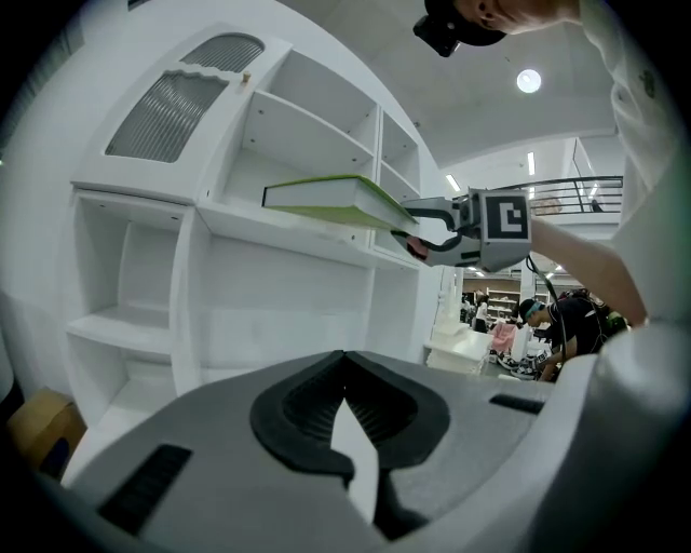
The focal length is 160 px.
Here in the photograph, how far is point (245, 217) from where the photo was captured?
0.867ft

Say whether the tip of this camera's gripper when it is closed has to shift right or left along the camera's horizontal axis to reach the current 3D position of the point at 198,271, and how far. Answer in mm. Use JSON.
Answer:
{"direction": "left", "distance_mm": 356}

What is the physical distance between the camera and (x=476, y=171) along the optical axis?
140.80 inches

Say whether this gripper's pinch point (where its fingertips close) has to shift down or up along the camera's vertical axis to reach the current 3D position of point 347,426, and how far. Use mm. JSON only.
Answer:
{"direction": "down", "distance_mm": 379}

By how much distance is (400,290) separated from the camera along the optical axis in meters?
0.67

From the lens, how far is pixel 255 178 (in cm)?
45.4

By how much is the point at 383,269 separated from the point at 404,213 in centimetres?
53.4

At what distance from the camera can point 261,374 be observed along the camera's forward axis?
0.236ft

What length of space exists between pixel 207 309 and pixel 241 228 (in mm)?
279

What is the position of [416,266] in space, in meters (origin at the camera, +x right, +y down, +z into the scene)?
(0.272, -0.031, 0.594)

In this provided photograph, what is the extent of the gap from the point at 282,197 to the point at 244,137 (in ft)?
1.49

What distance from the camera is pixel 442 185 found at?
4.619ft

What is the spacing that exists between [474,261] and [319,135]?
1.634 ft

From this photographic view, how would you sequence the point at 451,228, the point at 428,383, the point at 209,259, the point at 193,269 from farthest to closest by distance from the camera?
the point at 209,259, the point at 193,269, the point at 451,228, the point at 428,383

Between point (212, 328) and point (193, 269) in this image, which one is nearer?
point (193, 269)

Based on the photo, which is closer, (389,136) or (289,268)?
(289,268)

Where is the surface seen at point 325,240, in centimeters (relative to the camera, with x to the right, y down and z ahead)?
(-4.4, -7.8, 36.5)

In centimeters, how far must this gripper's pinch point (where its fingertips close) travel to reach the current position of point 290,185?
17.8

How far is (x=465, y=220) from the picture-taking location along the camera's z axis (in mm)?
157

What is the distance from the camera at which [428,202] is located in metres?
0.21

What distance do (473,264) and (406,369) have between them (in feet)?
0.49

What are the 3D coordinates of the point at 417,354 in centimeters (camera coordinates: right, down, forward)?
(54.8, 61.2, 110.6)

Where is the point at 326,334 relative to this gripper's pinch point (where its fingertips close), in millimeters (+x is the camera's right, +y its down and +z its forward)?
(-84, 194, 538)

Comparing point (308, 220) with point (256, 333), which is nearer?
point (256, 333)

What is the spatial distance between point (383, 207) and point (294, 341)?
0.56 meters

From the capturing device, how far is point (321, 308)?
63.3 centimetres

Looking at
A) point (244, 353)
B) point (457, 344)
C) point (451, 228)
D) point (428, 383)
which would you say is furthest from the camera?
point (457, 344)
